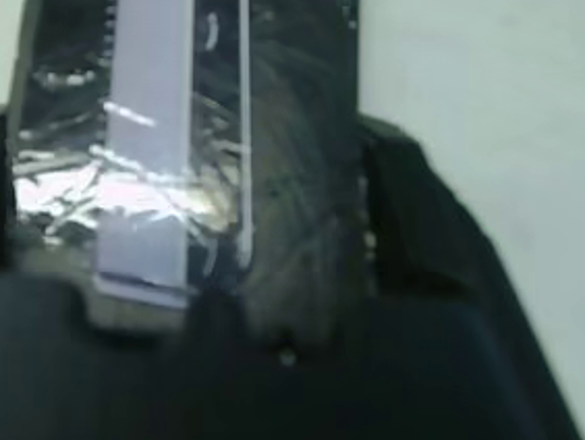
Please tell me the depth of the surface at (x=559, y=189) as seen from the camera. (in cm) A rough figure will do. 20
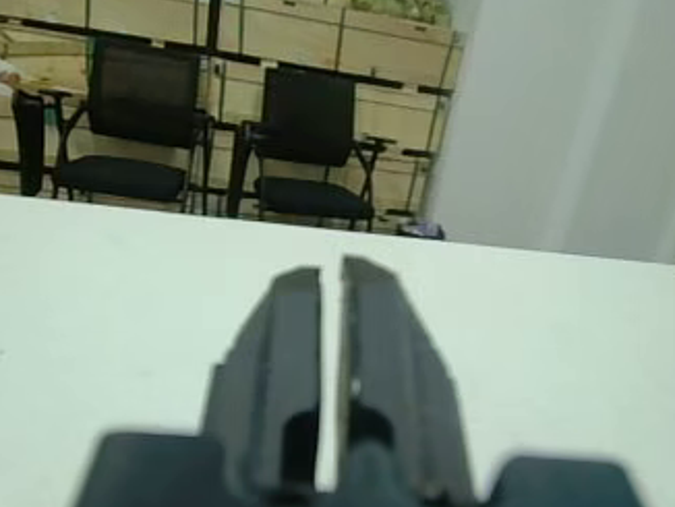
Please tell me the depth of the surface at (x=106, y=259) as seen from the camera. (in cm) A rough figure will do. 48
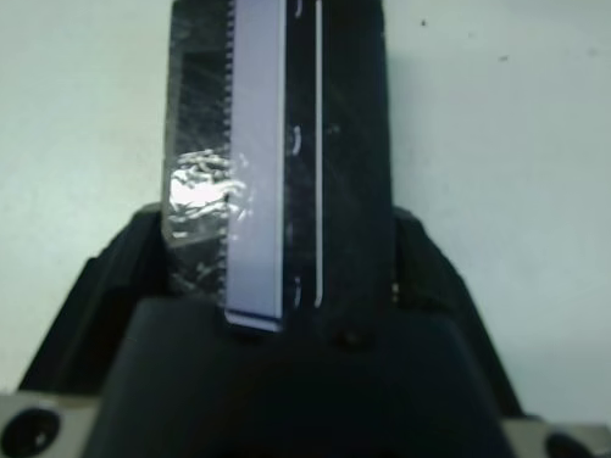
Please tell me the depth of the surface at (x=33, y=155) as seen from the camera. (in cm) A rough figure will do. 15
